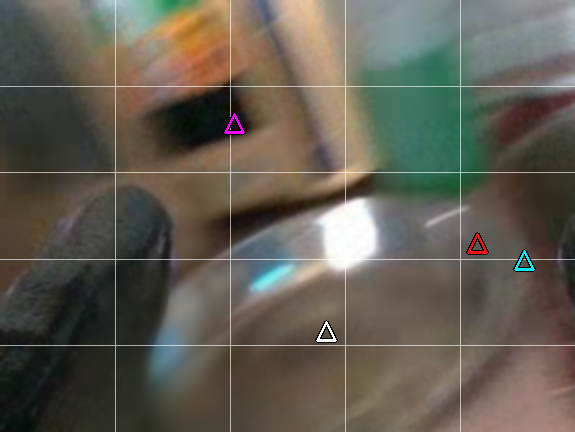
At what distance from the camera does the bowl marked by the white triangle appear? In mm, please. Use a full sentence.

The range from the camera to the bowl marked by the white triangle is 260 mm.

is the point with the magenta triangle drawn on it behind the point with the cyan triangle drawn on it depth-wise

yes

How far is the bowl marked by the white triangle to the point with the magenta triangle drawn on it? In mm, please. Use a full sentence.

The point with the magenta triangle drawn on it lies at a distance from the bowl marked by the white triangle of about 130 mm.

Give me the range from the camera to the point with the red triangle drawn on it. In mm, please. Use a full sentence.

The depth of the point with the red triangle drawn on it is 268 mm.

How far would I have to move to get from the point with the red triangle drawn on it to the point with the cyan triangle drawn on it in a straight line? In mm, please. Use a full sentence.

The actual distance between the point with the red triangle drawn on it and the point with the cyan triangle drawn on it is close to 21 mm.

